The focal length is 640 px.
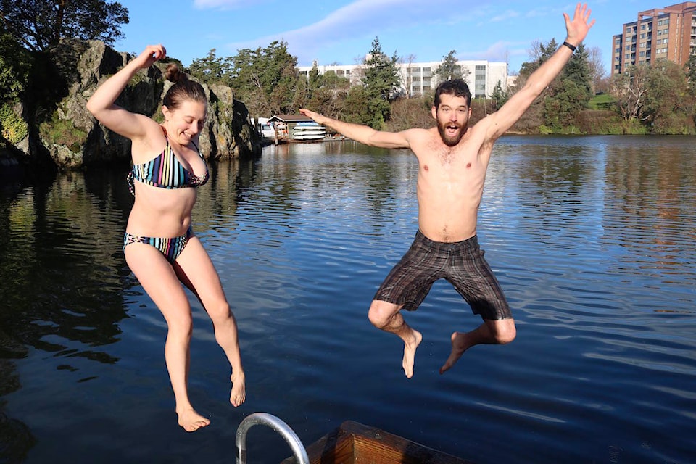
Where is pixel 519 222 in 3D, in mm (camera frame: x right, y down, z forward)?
(5114, -270, 19000)

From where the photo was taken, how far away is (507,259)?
14.1 meters

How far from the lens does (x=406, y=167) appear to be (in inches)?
1766

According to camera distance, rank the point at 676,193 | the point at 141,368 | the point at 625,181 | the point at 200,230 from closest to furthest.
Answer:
the point at 141,368 → the point at 200,230 → the point at 676,193 → the point at 625,181

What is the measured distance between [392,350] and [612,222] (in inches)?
499

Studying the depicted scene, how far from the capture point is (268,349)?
8727 mm

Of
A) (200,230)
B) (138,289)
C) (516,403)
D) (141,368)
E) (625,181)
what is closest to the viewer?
(516,403)

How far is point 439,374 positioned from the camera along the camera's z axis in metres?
7.78

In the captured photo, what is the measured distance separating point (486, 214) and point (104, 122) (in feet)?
58.1

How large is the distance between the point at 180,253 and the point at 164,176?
2.05ft

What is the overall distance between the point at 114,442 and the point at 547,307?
6898mm

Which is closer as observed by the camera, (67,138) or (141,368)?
(141,368)

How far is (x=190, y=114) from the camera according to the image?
4.68 m

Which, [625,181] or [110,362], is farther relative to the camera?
[625,181]

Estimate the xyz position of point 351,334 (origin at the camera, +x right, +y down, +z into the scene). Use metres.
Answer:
(0.06, 1.48, 9.20)

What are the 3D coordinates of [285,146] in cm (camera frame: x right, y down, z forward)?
(-768, -1043, 7800)

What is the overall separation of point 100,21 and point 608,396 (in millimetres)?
48061

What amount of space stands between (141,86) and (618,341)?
40471 mm

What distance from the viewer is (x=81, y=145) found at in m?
39.7

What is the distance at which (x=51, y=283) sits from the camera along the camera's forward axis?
1263 centimetres

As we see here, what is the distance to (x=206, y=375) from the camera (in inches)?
308

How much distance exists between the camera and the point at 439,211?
235 inches

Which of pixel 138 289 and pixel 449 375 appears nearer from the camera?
pixel 449 375
